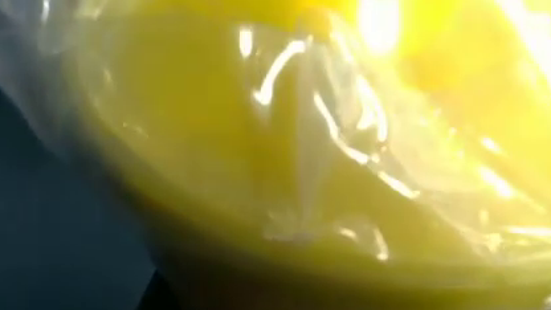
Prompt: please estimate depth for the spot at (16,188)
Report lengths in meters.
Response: approximately 0.301 m

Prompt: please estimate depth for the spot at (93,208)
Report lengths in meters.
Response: approximately 0.288 m

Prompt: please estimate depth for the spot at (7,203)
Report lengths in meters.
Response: approximately 0.292 m

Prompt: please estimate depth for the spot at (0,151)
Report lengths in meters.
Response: approximately 0.326 m

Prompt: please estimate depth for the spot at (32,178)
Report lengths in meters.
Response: approximately 0.307 m

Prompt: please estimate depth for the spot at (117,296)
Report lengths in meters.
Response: approximately 0.246 m

